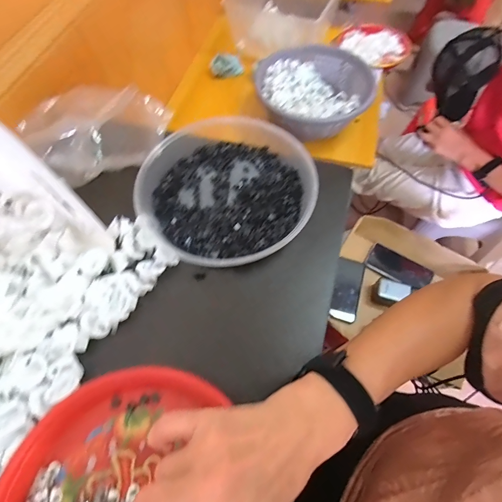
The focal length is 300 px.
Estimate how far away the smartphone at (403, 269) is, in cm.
79.2
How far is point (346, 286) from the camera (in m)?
0.749
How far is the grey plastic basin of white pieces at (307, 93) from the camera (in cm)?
78.9
